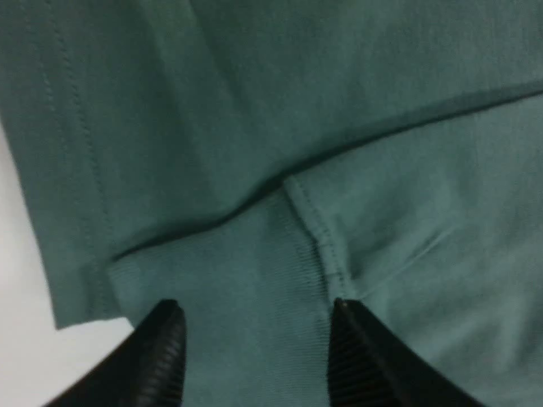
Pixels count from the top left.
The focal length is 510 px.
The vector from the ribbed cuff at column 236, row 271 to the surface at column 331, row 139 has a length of 42 millimeters.
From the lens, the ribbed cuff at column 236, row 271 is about 134 millimeters away.
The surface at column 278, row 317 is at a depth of 138 millimeters.
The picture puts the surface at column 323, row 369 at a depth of 143 millimeters.
